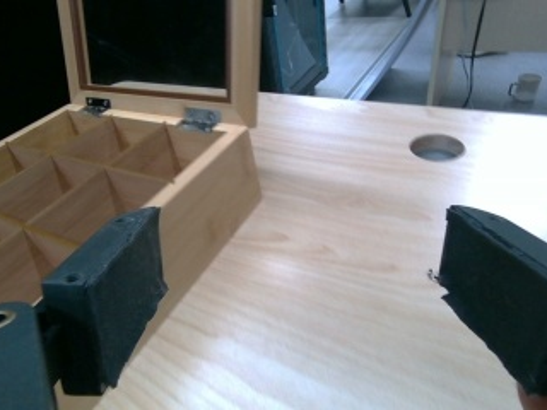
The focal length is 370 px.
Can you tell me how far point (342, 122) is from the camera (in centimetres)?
42.7

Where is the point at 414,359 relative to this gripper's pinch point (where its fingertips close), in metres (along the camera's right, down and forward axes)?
(0.071, 0.080, 0.095)

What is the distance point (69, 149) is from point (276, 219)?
0.625ft

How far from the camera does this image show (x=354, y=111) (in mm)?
442

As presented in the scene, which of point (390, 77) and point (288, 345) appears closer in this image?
point (288, 345)

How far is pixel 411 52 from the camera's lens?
226.8 centimetres

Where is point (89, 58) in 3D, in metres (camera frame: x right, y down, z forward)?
(-0.177, -0.141, 0.355)

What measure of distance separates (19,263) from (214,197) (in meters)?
0.133

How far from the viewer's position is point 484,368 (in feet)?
0.650

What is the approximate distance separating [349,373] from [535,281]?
16.2 centimetres

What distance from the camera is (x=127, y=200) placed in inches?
11.26

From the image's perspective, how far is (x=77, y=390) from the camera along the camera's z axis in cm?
6.7

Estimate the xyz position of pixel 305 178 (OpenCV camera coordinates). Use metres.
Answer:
(0.030, -0.025, 0.353)

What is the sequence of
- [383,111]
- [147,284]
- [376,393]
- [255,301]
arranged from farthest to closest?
[383,111], [255,301], [376,393], [147,284]

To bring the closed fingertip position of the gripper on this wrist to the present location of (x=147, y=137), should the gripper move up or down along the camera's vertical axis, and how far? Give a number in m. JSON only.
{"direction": "up", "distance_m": 0.062}

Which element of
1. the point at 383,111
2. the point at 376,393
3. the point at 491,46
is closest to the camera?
the point at 376,393

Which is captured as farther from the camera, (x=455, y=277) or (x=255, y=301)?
(x=255, y=301)

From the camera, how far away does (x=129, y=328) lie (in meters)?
0.075

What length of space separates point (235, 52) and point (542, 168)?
274mm

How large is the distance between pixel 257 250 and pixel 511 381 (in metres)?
0.177

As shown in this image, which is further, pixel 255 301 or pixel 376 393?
pixel 255 301

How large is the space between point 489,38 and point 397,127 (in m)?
1.193

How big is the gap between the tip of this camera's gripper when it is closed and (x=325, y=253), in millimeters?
170

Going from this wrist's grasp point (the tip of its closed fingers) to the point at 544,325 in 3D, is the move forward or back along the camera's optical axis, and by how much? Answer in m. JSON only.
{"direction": "back", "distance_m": 0.048}

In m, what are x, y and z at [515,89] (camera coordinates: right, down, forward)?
(1.102, -0.526, 1.687)

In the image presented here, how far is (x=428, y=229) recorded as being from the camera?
0.918 ft

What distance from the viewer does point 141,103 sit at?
342 mm
